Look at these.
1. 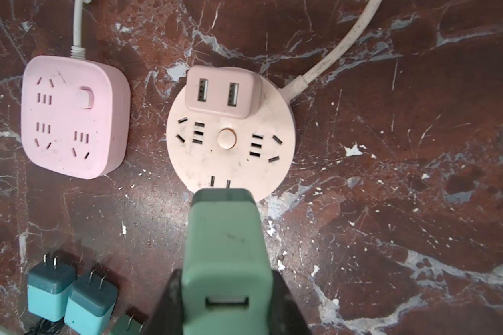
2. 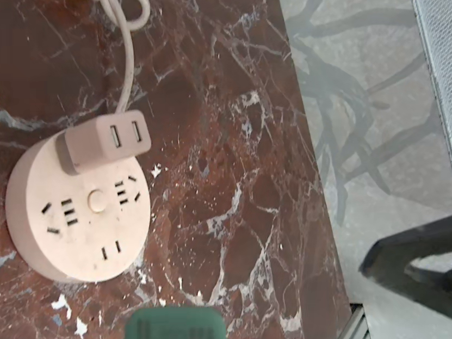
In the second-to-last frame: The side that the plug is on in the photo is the left.
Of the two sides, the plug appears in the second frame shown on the left.
